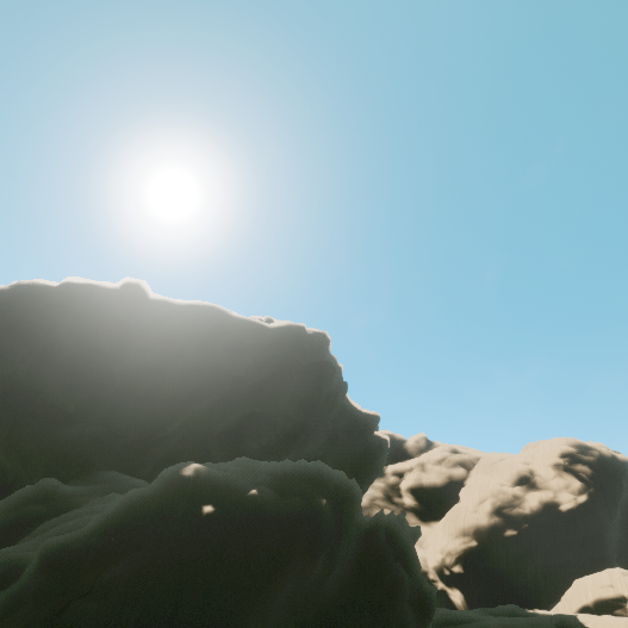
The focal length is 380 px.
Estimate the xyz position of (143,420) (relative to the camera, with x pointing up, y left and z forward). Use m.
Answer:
(-8.47, 13.35, 30.20)

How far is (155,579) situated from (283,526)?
12.9 feet

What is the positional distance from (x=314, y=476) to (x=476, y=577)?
65.1 m

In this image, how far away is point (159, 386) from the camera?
104ft

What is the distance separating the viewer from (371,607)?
12.8 meters

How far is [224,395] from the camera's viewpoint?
31.2 meters

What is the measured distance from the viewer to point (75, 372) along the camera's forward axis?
1179 inches

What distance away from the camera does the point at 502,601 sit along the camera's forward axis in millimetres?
59412

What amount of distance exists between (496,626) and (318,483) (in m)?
11.3

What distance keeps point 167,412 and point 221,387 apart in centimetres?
447

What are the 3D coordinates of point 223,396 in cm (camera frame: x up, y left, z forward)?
(-683, 732, 3110)

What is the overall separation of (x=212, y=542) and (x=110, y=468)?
66.3ft

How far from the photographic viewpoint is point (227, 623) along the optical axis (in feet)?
33.5

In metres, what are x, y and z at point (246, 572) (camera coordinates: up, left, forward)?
(-7.64, 1.98, 11.05)

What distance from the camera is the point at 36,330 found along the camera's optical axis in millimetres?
31021

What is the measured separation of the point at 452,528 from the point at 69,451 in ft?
224

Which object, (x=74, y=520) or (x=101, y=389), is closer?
(x=74, y=520)

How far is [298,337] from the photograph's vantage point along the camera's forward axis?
4089 cm

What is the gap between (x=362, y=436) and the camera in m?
49.9

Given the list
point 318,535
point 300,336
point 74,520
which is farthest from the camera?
point 300,336

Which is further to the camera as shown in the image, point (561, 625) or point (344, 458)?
point (344, 458)

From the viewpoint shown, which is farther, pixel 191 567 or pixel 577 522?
pixel 577 522

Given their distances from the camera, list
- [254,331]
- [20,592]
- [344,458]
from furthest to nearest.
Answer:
[344,458]
[254,331]
[20,592]
